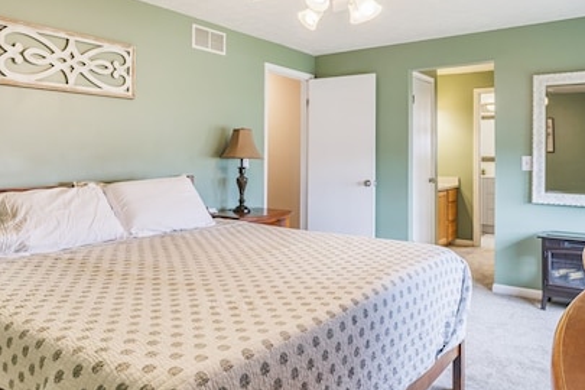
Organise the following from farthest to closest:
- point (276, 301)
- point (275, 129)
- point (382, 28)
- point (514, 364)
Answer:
1. point (275, 129)
2. point (382, 28)
3. point (514, 364)
4. point (276, 301)

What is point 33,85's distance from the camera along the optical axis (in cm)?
265

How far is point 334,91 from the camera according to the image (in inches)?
195

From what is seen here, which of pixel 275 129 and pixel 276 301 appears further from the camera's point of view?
pixel 275 129

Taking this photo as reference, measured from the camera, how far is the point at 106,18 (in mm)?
3045

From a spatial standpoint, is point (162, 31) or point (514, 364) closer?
point (514, 364)

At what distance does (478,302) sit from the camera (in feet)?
13.2

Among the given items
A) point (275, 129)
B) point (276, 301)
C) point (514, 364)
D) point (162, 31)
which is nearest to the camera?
point (276, 301)

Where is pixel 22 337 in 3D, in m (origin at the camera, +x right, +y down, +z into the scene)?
(-0.77, 0.40, 1.30)

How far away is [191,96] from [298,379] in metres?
2.89

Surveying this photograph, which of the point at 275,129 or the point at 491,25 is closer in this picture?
the point at 491,25

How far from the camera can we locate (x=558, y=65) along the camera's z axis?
3.90m

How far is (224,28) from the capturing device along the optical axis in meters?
3.99

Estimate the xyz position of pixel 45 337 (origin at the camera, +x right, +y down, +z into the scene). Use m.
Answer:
(-0.68, 0.39, 1.26)

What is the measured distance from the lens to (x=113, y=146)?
10.4ft

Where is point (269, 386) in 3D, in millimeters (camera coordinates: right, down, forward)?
(-63, 488, 1224)

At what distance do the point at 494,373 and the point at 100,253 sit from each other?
2.26 metres

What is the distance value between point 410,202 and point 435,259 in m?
2.60

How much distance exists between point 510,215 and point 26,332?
397 centimetres

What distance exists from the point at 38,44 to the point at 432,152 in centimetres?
434

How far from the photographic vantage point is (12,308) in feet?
4.76

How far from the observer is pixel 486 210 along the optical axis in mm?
7012

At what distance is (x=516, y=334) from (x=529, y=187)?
1397 millimetres
